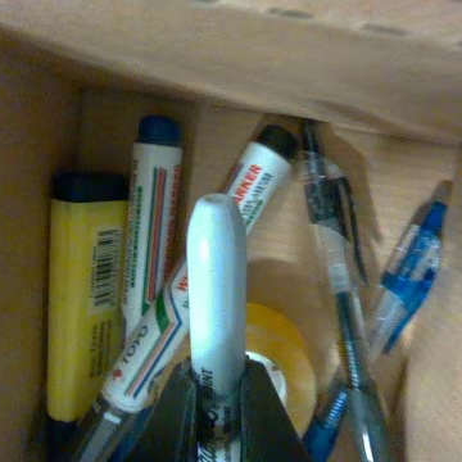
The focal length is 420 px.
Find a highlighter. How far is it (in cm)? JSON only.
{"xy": [90, 194], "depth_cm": 13.1}
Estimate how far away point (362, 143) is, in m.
0.143
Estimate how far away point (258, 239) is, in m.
0.150
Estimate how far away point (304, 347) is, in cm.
15.3
